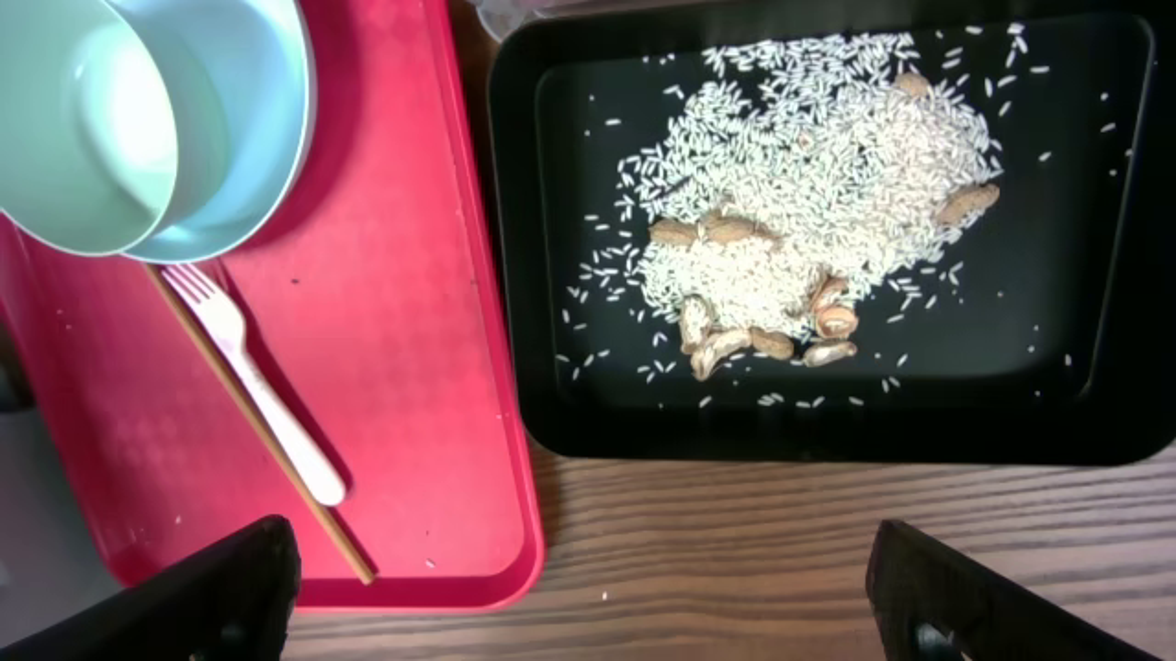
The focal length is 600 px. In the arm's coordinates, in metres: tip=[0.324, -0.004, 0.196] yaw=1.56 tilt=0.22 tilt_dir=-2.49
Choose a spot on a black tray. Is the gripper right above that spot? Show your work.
Black tray: at (1062, 254)
Going straight down, the gripper lands at: (640, 296)
Offset right in the picture ≈ 0.180 m
Offset up in the picture ≈ 0.027 m
Picture right, in the arm's axes = (cos(yaw), sin(yaw)) = (cos(1.56), sin(1.56)) = (0.011, 1.000)
Picture up, in the arm's axes = (-sin(yaw), cos(yaw)) = (-1.000, 0.011)
Move = offset right × picture right + offset up × picture up = 0.180 × (0.011, 1.000) + 0.027 × (-1.000, 0.011) = (-0.025, 0.180) m
Goal = tip + move = (0.324, -0.004) + (-0.025, 0.180) = (0.299, 0.176) m
Length of the move = √((-0.025)² + 0.180²) = 0.182 m
Lined up (within 0.02 m)? 0.182 ≥ 0.02, so no
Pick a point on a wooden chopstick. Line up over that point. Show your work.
Wooden chopstick: at (193, 329)
Going straight down, the gripper lands at: (640, 296)
Offset right in the picture ≈ -0.248 m
Offset up in the picture ≈ -0.028 m
Picture right, in the arm's axes = (cos(yaw), sin(yaw)) = (cos(1.56), sin(1.56)) = (0.011, 1.000)
Picture up, in the arm's axes = (-sin(yaw), cos(yaw)) = (-1.000, 0.011)
Move = offset right × picture right + offset up × picture up = -0.248 × (0.011, 1.000) + (-0.028) × (-1.000, 0.011) = (0.025, -0.248) m
Goal = tip + move = (0.324, -0.004) + (0.025, -0.248) = (0.349, -0.252) m
Length of the move = √(0.025² + (-0.248)²) = 0.249 m
Lined up already (within 0.02 m)? 0.249 ≥ 0.02, so no
